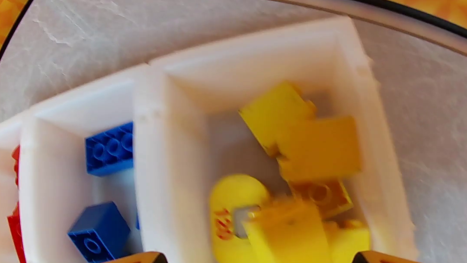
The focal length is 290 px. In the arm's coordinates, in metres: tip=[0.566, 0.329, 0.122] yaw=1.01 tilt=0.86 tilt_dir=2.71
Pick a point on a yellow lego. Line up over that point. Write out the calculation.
Yellow lego: pixel (285, 246)
Spot straight below the gripper: (273, 245)
Offset right in the picture ≈ 0.006 m
Offset up in the picture ≈ -0.001 m
Picture right, in the arm's axes = (cos(yaw), sin(yaw)) = (cos(1.01), sin(1.01)) = (0.532, 0.847)
Picture up, in the arm's axes = (-sin(yaw), cos(yaw)) = (-0.847, 0.532)
Move = offset right · picture right + offset up · picture up = 0.006 · (0.532, 0.847) + (-0.001) · (-0.847, 0.532) = (0.004, 0.005) m
New position = tip + move = (0.566, 0.329) + (0.004, 0.005) = (0.570, 0.334) m
Length of the move = √(0.004² + 0.005²) = 0.006 m
Already lined up (within 0.02 m)? 0.006 < 0.02, so yes
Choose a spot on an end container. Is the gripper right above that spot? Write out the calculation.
End container: pixel (250, 62)
Spot straight below the gripper: (273, 245)
Offset right in the picture ≈ -0.009 m
Offset up in the picture ≈ 0.102 m
Picture right, in the arm's axes = (cos(yaw), sin(yaw)) = (cos(1.01), sin(1.01)) = (0.532, 0.847)
Picture up, in the arm's axes = (-sin(yaw), cos(yaw)) = (-0.847, 0.532)
Move = offset right · picture right + offset up · picture up = -0.009 · (0.532, 0.847) + 0.102 · (-0.847, 0.532) = (-0.091, 0.047) m
New position = tip + move = (0.566, 0.329) + (-0.091, 0.047) = (0.475, 0.376) m
Length of the move = √((-0.091)² + 0.047²) = 0.102 m
Lined up (within 0.02 m)? 0.102 ≥ 0.02, so no
